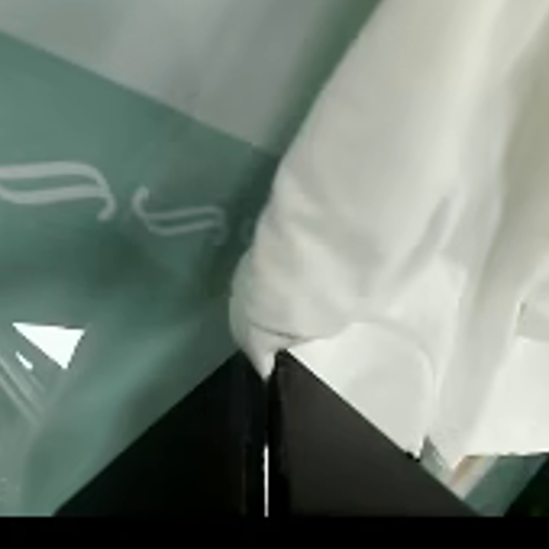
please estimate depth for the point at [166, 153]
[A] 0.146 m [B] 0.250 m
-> A
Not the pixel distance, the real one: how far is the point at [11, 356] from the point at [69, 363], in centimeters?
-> 1.5 cm.
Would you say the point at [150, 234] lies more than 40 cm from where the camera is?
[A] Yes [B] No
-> B
